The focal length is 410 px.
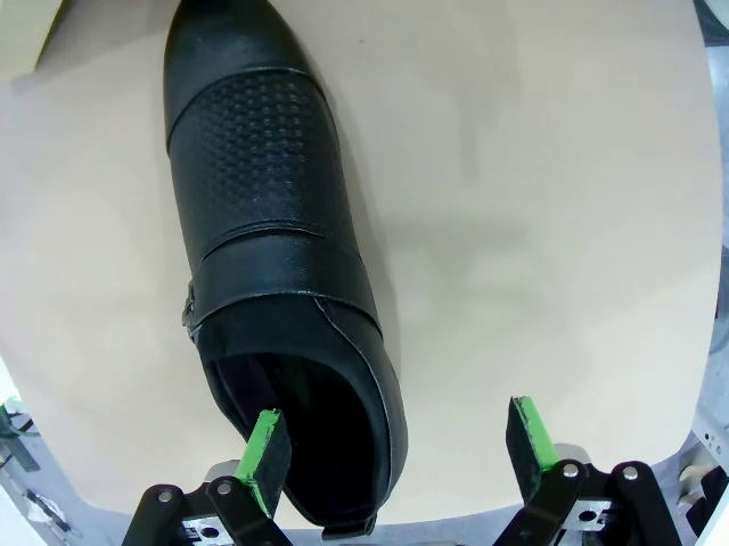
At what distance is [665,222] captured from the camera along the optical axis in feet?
0.663

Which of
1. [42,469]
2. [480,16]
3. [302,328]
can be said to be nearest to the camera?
[302,328]

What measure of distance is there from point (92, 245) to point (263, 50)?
0.570ft

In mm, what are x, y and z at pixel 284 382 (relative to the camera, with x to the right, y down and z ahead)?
(-31, 39, 160)

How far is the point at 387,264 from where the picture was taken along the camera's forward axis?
8.77 inches

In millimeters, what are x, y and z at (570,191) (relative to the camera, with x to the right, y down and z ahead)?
(113, -51, 203)

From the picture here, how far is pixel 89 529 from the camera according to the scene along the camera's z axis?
179.0cm

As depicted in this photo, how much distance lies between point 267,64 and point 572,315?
21.2cm

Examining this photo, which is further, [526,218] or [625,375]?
[625,375]

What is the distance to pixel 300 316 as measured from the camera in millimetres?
131

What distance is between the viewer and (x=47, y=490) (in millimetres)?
1722

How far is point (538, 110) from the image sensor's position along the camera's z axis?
190mm

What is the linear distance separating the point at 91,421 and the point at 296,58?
321mm

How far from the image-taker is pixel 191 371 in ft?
0.839

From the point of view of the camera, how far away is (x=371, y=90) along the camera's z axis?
0.194 metres

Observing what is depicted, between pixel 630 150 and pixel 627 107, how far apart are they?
25mm

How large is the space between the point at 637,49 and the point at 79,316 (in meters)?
0.406

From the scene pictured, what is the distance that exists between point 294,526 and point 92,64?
375mm

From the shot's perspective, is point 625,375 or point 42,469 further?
point 42,469

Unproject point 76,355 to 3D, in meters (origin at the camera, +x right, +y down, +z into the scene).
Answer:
(-0.222, 0.055, 0.263)

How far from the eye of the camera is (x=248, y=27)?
0.502ft

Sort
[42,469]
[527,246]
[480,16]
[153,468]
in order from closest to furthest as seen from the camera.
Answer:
[480,16] < [527,246] < [153,468] < [42,469]

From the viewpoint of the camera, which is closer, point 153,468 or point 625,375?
point 625,375
